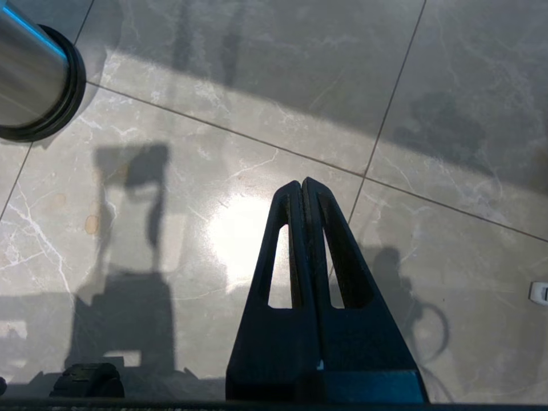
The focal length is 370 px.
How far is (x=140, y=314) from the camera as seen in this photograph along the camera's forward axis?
2.042ft

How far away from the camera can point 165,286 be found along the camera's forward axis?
625mm

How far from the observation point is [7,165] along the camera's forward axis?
0.667 meters

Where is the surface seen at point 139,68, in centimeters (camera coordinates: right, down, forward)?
(-25.0, -25.3, 67.0)

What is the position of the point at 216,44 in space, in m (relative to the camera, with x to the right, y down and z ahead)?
(-0.106, -0.296, 0.666)

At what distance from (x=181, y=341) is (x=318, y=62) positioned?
545mm

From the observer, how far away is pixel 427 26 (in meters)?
0.647

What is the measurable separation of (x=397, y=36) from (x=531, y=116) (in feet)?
0.883

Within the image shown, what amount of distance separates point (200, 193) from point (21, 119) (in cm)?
33.5

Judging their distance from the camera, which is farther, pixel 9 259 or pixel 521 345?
pixel 9 259

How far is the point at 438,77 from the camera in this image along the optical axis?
2.087 ft

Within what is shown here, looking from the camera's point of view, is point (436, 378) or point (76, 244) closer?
point (436, 378)

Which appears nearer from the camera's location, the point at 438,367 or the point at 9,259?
the point at 438,367

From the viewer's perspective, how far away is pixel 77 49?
680 mm

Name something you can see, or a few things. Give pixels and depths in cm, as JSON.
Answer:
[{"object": "trash bin", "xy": [3, 85], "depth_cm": 53.5}]

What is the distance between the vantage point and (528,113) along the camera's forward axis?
2.038 ft

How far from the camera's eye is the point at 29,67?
559 mm

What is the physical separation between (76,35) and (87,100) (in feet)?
0.429
